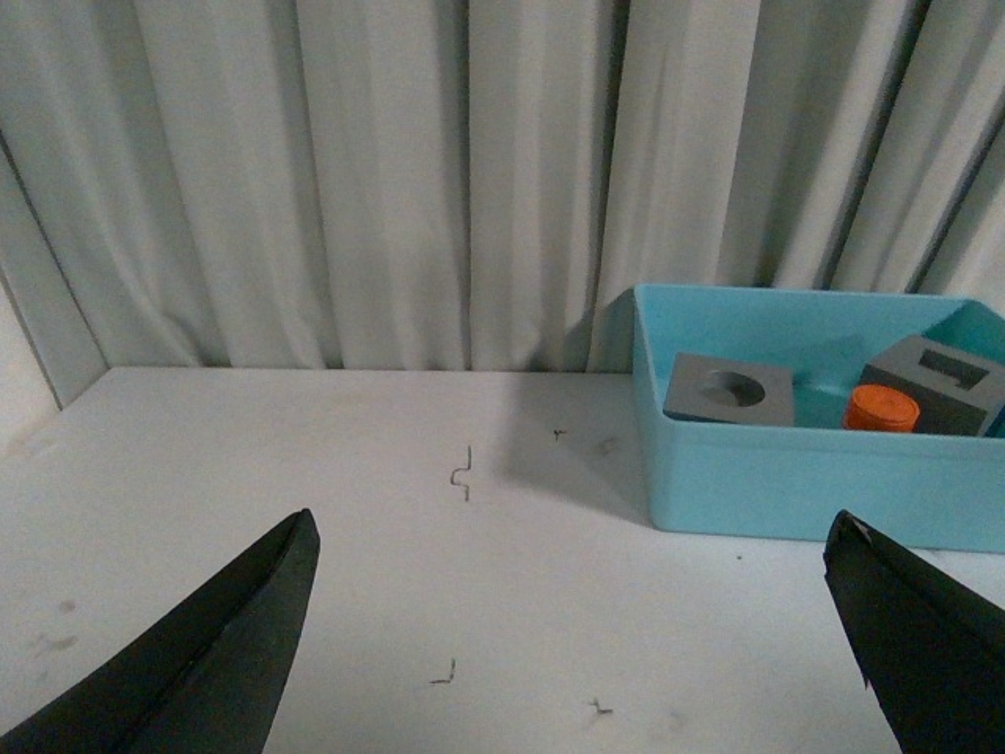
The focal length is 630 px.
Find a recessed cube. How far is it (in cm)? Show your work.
Pixel: (713, 388)
Edges: (669, 385), (791, 395)
Span in pixels = √((791 - 669)² + (395 - 385)²) = 122 px
Physical span ≈ 9.0 cm
Depth = focal length · physical span / span in pixels = 630 · 9.0 / 122 = 46.5 cm
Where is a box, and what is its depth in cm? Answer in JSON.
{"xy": [745, 479], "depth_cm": 42.3}
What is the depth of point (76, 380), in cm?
60.9
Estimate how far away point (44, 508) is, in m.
0.487
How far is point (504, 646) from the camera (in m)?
0.383
